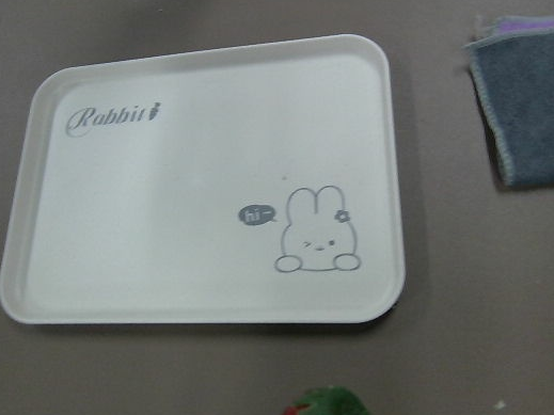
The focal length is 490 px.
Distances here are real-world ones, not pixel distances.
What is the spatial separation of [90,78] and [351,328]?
311 mm

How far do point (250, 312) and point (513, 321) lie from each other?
171mm

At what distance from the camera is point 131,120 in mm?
418

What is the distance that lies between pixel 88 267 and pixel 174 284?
75mm

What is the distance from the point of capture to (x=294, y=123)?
0.383 meters

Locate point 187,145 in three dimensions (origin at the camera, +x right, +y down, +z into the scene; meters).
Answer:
(-0.072, -0.050, 0.399)

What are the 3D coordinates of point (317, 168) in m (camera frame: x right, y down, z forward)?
(0.030, -0.030, 0.367)

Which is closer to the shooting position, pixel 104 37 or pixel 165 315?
pixel 165 315

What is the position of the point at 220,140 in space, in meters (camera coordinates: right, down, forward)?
(-0.045, -0.054, 0.394)

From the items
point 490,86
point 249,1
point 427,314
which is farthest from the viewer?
point 249,1

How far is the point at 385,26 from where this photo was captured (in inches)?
15.39

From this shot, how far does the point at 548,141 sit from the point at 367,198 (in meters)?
0.124

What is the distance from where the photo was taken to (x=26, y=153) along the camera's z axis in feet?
1.386

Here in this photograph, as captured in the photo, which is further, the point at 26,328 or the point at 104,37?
the point at 104,37

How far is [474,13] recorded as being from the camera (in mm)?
376

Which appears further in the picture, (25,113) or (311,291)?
(25,113)

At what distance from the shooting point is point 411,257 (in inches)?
13.14

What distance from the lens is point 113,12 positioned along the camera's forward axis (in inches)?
18.12

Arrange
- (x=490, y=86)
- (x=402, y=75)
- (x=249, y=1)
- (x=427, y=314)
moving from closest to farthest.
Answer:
(x=427, y=314) → (x=490, y=86) → (x=402, y=75) → (x=249, y=1)

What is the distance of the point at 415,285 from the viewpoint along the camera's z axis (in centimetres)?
32.8

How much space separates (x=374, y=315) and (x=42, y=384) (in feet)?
0.815

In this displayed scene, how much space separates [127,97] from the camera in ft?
1.396

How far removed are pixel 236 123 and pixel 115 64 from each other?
129 mm
